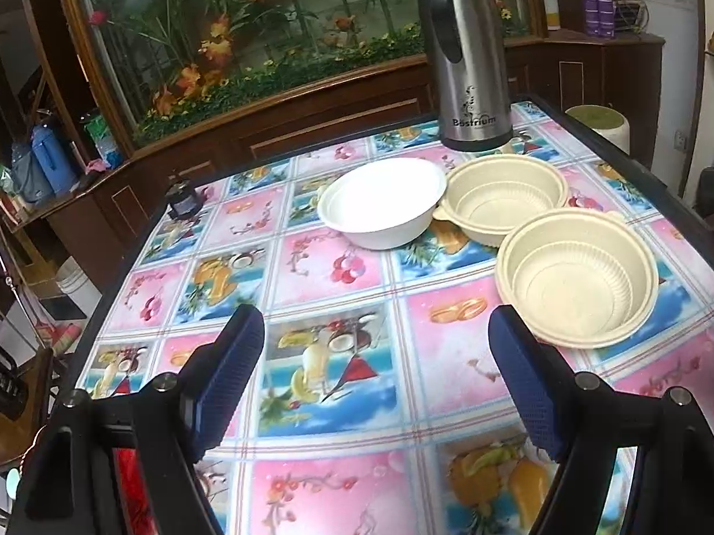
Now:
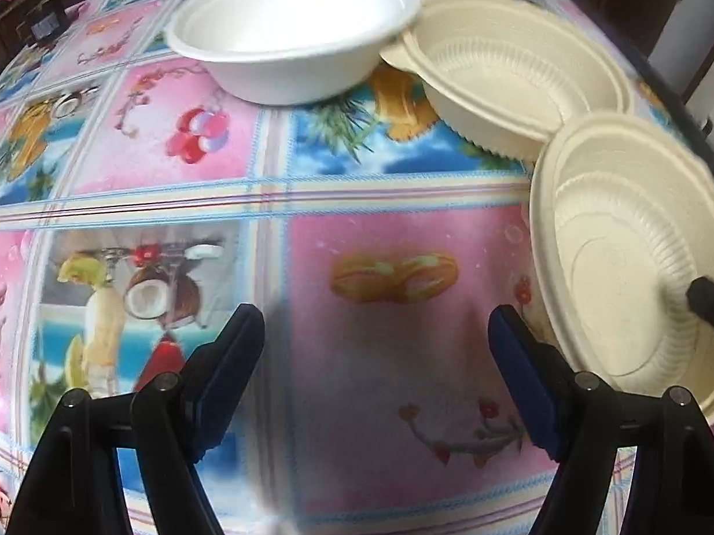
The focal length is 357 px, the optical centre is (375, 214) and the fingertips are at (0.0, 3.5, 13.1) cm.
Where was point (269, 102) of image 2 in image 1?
[382, 248]
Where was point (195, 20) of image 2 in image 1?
[330, 208]
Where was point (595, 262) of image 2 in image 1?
[557, 288]
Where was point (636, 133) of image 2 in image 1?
[565, 215]
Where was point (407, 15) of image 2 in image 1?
[441, 191]
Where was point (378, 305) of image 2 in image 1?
[454, 323]
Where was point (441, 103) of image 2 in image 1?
[467, 232]
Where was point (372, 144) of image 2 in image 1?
[439, 258]
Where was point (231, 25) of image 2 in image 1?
[348, 208]
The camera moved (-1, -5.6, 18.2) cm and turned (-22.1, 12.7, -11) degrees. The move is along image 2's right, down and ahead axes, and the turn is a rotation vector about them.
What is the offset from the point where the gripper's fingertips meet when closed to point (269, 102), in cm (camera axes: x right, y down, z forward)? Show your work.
Match in image 1: (382, 248)
Lens distortion: too large to triangulate
Estimated depth ≈ 18.3 cm
Right of the camera ≈ -5.8 cm
Down from the camera ≈ -6.1 cm
From the fingertips = (right, down, depth) - fingertips = (-5.8, -6.1, 18.3) - (0.0, 3.5, 13.1) = (-5.8, -9.6, 5.2) cm
Between the fingers? no
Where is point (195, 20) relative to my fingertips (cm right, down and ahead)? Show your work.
Match in image 1: (330, 208)
Lens distortion: too large to triangulate
Estimated depth ≈ 17.5 cm
Right of the camera ≈ -11.0 cm
Down from the camera ≈ -11.9 cm
From the fingertips = (right, down, depth) - fingertips = (-11.0, -11.9, 17.5) - (0.0, 3.5, 13.1) = (-11.0, -15.4, 4.4) cm
Between the fingers? no
